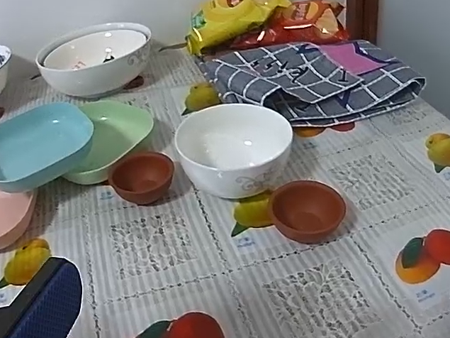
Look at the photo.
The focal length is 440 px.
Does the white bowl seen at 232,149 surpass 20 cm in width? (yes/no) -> No
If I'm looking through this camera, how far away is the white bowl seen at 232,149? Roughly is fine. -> Approx. 50 cm
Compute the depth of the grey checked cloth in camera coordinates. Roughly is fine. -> Approx. 55 cm
